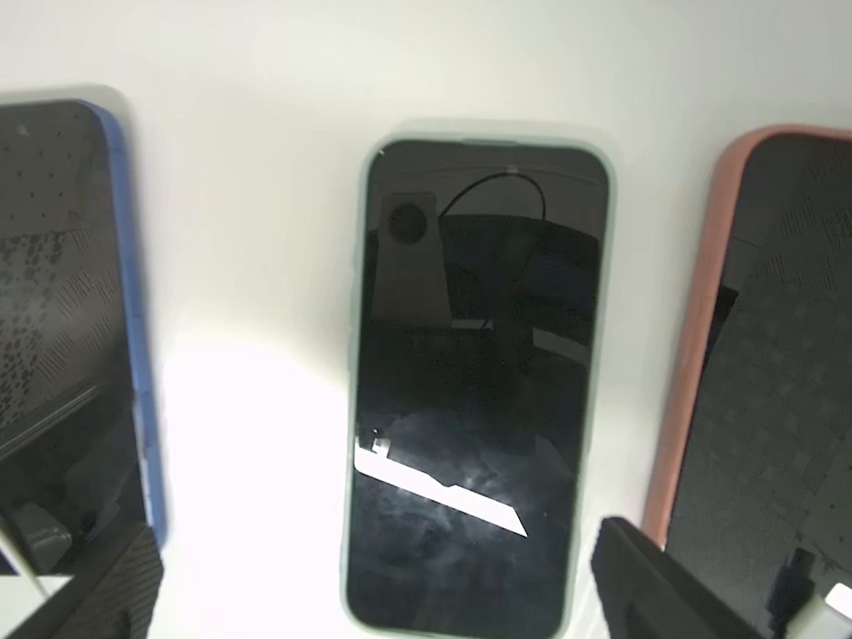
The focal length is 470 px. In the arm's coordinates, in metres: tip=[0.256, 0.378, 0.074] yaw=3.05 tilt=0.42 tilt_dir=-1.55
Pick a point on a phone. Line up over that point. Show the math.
Phone: pixel (483, 216)
Spot straight below the gripper: (384, 447)
Error right in the picture ≈ 0.029 m
Error up in the picture ≈ 0.067 m
Picture right, in the arm's axes = (cos(yaw), sin(yaw)) = (cos(3.05), sin(3.05)) = (-0.996, 0.091)
Picture up, in the arm's axes = (-sin(yaw), cos(yaw)) = (-0.091, -0.996)
Move = error right × picture right + error up × picture up = 0.029 × (-0.996, 0.091) + 0.067 × (-0.091, -0.996) = (-0.035, -0.064) m
Goal = tip + move = (0.256, 0.378) + (-0.035, -0.064) = (0.221, 0.314) m
Distance to move = √((-0.035)² + (-0.064)²) = 0.073 m
Lined up before the move (within 0.02 m)? 0.073 ≥ 0.02, so no
